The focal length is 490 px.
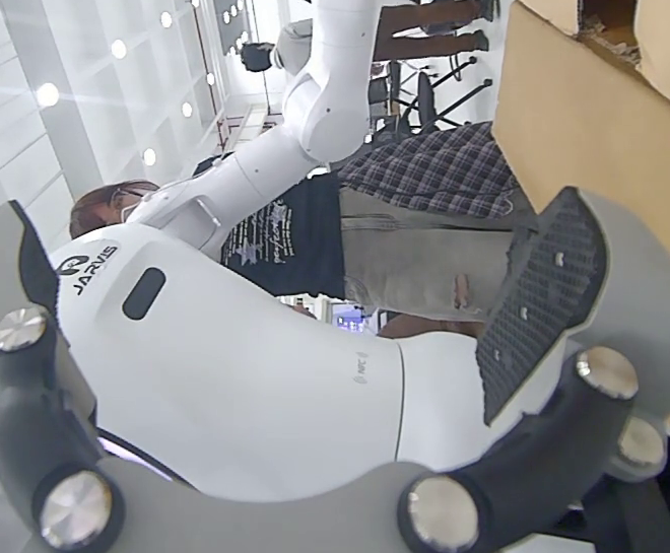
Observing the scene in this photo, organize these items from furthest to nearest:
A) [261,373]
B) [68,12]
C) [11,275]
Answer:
1. [68,12]
2. [261,373]
3. [11,275]

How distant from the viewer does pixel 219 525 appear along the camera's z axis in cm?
6.2

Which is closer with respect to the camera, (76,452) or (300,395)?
(76,452)

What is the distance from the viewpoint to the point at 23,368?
73 millimetres

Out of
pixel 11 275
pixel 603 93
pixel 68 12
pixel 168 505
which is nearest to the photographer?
pixel 168 505

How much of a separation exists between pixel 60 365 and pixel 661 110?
0.756 ft

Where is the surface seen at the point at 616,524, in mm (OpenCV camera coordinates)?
(41, 36, 79)

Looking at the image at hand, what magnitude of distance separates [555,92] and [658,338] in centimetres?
26.0

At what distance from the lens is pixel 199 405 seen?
439mm

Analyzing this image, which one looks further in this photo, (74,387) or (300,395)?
(300,395)

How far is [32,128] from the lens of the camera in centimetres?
448.7

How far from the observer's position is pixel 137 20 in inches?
215.52

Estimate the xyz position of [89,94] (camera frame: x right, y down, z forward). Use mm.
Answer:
(-2812, -2013, 4987)

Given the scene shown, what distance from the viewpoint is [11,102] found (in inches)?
166.37

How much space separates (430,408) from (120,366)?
0.28 meters

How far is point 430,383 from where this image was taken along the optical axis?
1.643 feet

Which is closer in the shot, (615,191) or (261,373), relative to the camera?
(615,191)

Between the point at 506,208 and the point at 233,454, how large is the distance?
76.6cm

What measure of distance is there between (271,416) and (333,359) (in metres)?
0.08

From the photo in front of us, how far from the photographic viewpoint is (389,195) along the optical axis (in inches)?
42.35

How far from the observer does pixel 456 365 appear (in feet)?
1.70

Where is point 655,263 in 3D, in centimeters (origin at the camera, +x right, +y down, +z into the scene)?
(5.3, -0.2, 8.6)

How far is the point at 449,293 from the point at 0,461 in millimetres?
987
